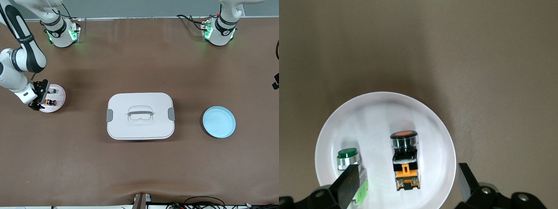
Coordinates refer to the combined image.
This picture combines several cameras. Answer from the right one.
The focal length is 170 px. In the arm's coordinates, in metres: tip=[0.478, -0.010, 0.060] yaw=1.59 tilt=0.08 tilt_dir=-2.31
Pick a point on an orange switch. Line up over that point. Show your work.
Orange switch: pixel (405, 160)
Going straight down, the gripper lands at: (411, 153)
Offset right in the picture ≈ -0.006 m
Offset up in the picture ≈ -0.007 m
Picture right, in the arm's axes = (cos(yaw), sin(yaw)) = (cos(1.59), sin(1.59)) = (-0.019, 1.000)
Picture up, in the arm's axes = (-sin(yaw), cos(yaw)) = (-1.000, -0.019)
Move = offset right × picture right + offset up × picture up = -0.006 × (-0.019, 1.000) + (-0.007) × (-1.000, -0.019) = (0.007, -0.006) m
Goal = tip + move = (0.478, -0.010) + (0.007, -0.006) = (0.485, -0.016) m
Length of the move = √(0.007² + (-0.006)²) = 0.009 m
Lined up already (within 0.02 m)? 0.009 < 0.02, so yes
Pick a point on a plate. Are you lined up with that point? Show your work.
Plate: pixel (383, 100)
Going straight down, the gripper lands at: (411, 153)
Offset right in the picture ≈ -0.038 m
Offset up in the picture ≈ 0.063 m
Picture right, in the arm's axes = (cos(yaw), sin(yaw)) = (cos(1.59), sin(1.59)) = (-0.019, 1.000)
Picture up, in the arm's axes = (-sin(yaw), cos(yaw)) = (-1.000, -0.019)
Move = offset right × picture right + offset up × picture up = -0.038 × (-0.019, 1.000) + 0.063 × (-1.000, -0.019) = (-0.062, -0.039) m
Goal = tip + move = (0.478, -0.010) + (-0.062, -0.039) = (0.416, -0.049) m
Length of the move = √((-0.062)² + (-0.039)²) = 0.073 m
Lined up (within 0.02 m)? 0.073 ≥ 0.02, so no
